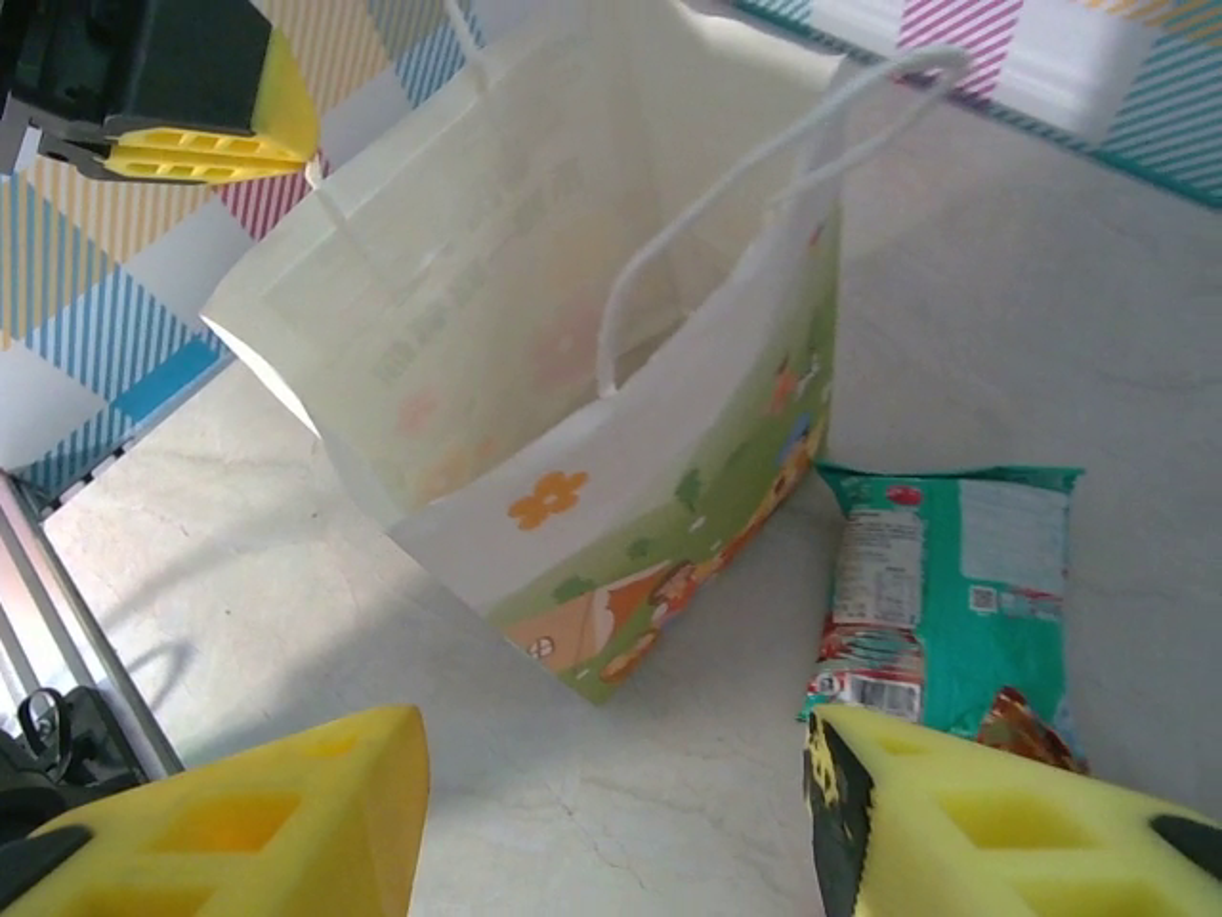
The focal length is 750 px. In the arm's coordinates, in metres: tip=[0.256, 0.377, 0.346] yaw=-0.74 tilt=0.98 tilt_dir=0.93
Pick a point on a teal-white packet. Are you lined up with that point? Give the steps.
Teal-white packet: at (957, 572)
Where the gripper would land if it went straight down: (710, 848)
Offset right in the picture ≈ 0.134 m
Offset up in the picture ≈ 0.120 m
Picture right, in the arm's axes = (cos(yaw), sin(yaw)) = (cos(-0.74), sin(-0.74)) = (0.738, -0.674)
Picture up, in the arm's axes = (-sin(yaw), cos(yaw)) = (0.674, 0.738)
Move = offset right · picture right + offset up · picture up = 0.134 · (0.738, -0.674) + 0.120 · (0.674, 0.738) = (0.180, -0.002) m
New position = tip + move = (0.256, 0.377) + (0.180, -0.002) = (0.436, 0.375) m
Length of the move = √(0.180² + (-0.002)²) = 0.180 m
Lined up (within 0.02 m)? 0.180 ≥ 0.02, so no
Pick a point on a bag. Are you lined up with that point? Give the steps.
Bag: at (573, 381)
Where the gripper would land if it went straight down: (710, 848)
Offset right in the picture ≈ -0.059 m
Offset up in the picture ≈ 0.244 m
Picture right, in the arm's axes = (cos(yaw), sin(yaw)) = (cos(-0.74), sin(-0.74)) = (0.738, -0.674)
Picture up, in the arm's axes = (-sin(yaw), cos(yaw)) = (0.674, 0.738)
Move = offset right · picture right + offset up · picture up = -0.059 · (0.738, -0.674) + 0.244 · (0.674, 0.738) = (0.121, 0.220) m
New position = tip + move = (0.256, 0.377) + (0.121, 0.220) = (0.377, 0.597) m
Length of the move = √(0.121² + 0.220²) = 0.251 m
Lined up (within 0.02 m)? 0.251 ≥ 0.02, so no
